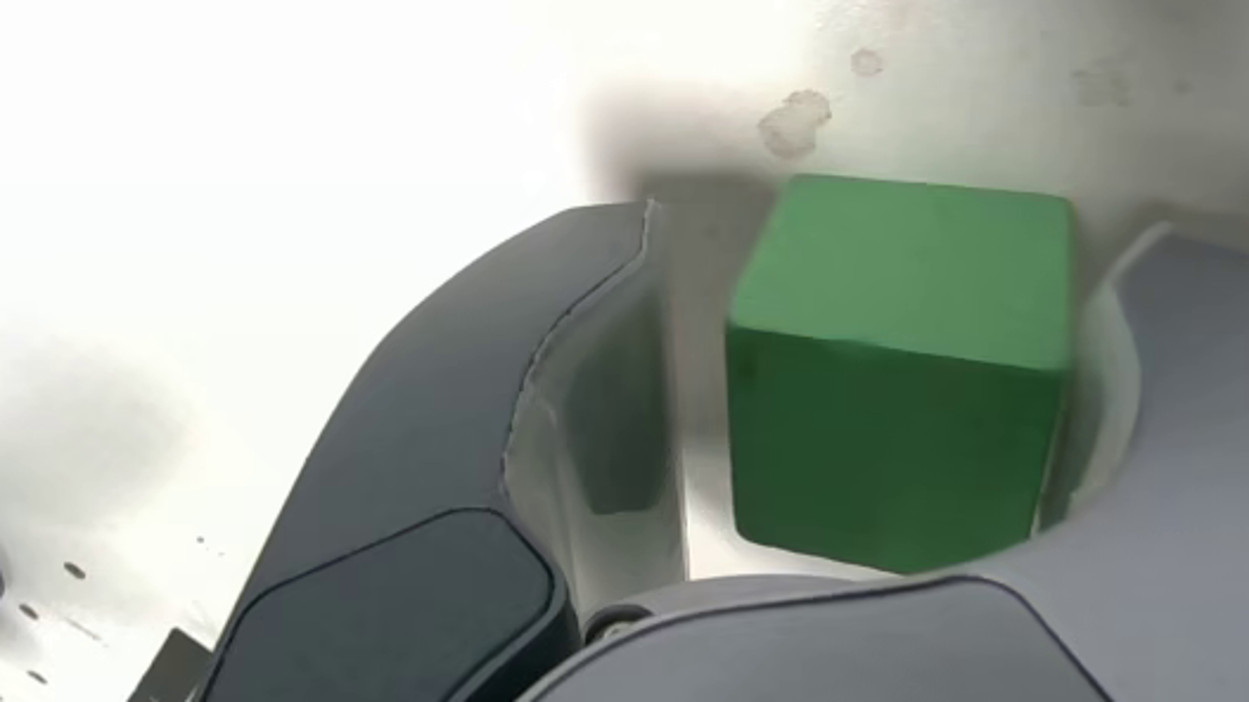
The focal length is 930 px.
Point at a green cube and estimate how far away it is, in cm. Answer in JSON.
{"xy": [901, 314], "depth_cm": 11.1}
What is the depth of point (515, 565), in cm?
7.1
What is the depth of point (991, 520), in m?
0.115
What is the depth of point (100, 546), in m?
0.313
